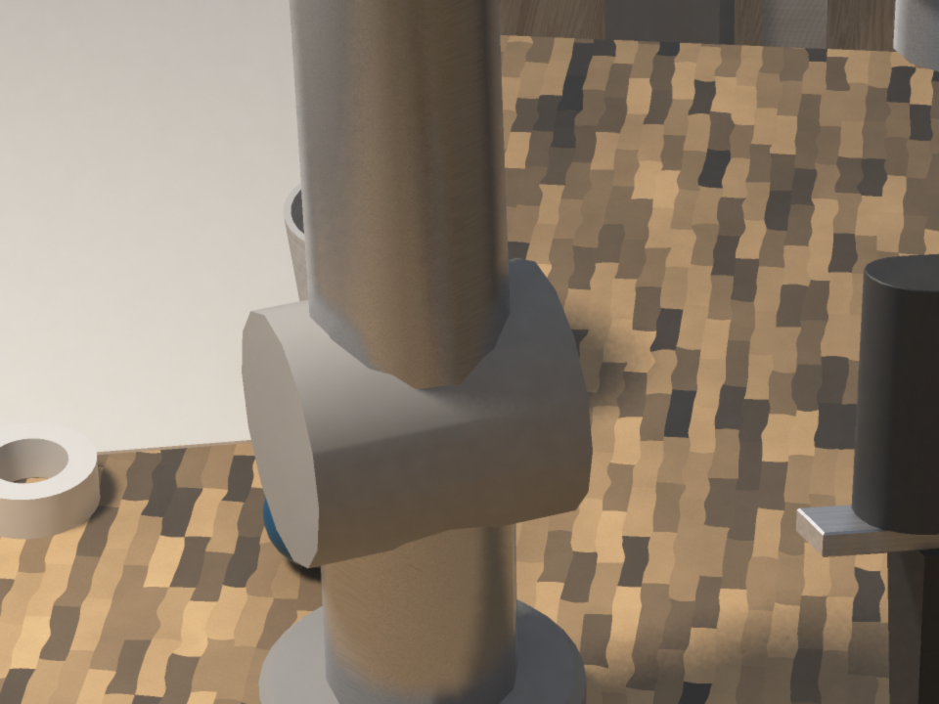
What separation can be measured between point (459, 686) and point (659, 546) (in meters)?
0.182

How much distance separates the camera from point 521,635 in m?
1.463

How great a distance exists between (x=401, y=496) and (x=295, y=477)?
39mm

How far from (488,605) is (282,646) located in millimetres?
98

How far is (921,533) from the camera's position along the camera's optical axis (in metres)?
0.904

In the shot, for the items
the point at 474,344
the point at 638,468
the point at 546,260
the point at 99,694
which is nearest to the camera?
the point at 474,344

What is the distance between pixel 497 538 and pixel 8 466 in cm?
29.4

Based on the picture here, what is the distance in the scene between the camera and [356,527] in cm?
134.8

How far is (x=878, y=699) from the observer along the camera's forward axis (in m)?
1.484

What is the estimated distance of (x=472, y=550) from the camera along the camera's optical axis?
1383 mm

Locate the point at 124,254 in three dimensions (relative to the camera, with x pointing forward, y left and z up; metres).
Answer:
(1.759, 0.152, 0.043)

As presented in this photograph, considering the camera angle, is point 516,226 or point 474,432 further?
point 516,226

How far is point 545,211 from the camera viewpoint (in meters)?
1.787

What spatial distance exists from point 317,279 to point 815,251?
18.16 inches

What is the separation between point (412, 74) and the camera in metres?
1.284

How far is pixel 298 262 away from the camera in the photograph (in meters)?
1.589

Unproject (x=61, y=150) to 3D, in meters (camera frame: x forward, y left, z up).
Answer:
(1.838, 0.188, 0.093)

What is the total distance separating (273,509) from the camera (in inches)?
55.21

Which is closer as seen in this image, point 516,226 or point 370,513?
point 370,513

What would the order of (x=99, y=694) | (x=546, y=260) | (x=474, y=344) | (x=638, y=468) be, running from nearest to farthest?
(x=474, y=344) → (x=99, y=694) → (x=638, y=468) → (x=546, y=260)

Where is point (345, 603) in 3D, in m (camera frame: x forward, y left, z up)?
(1.401, 0.043, -0.088)

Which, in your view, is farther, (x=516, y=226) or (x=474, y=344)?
(x=516, y=226)

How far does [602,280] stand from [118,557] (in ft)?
0.923
